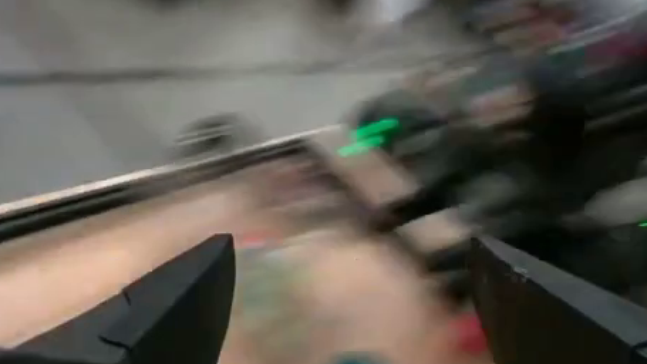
<question>Distance of the spot at pixel x=121, y=100 relative to the spot at pixel x=54, y=53? (Unit: meters) Round it.</question>
<answer>0.4</answer>
<question>How much distance separates the camera from the spot at pixel x=54, y=53? (Unit: meters) Round it.</question>
<answer>2.1</answer>
<question>Given the spot at pixel x=41, y=108 and the spot at pixel x=144, y=107, return the one farther from the camera.</question>
<answer>spot at pixel x=144, y=107</answer>
<question>Can you tell how far the spot at pixel x=67, y=87 is from the camera? (Unit: meters) Round it.</question>
<answer>2.0</answer>
<question>How far into the scene is the spot at pixel x=390, y=245, counting from the camera? (Unit: meters) Round it.</question>
<answer>0.8</answer>
<question>Please compute the straight-line distance between the spot at pixel x=144, y=107 and the spot at pixel x=390, y=245. (Unit: meters) Round it.</question>
<answer>1.8</answer>
<question>Report the point-to-point distance between the spot at pixel x=421, y=349 and the spot at pixel x=67, y=87. (Unit: meters) Round it.</question>
<answer>2.0</answer>
